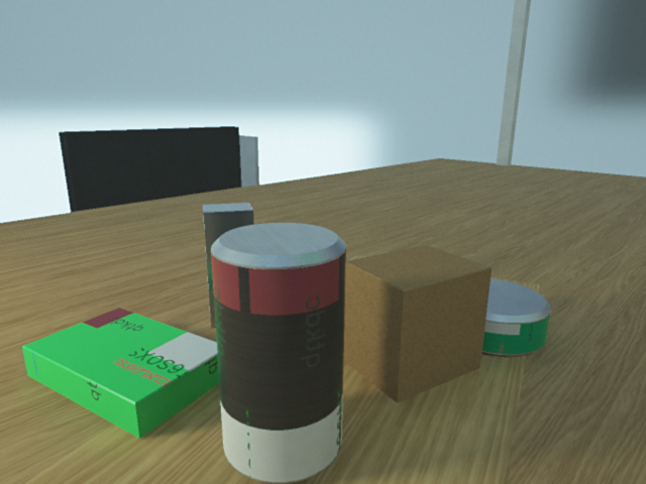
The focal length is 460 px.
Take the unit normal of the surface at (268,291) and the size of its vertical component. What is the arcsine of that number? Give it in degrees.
0 degrees
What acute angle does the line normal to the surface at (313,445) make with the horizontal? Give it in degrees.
0 degrees
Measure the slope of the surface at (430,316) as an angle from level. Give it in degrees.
90 degrees
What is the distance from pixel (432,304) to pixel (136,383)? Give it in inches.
7.4 inches
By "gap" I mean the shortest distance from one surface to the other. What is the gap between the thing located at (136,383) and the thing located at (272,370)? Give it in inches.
1.5 inches
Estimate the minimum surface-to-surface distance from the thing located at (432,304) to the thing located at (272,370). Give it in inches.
1.8 inches
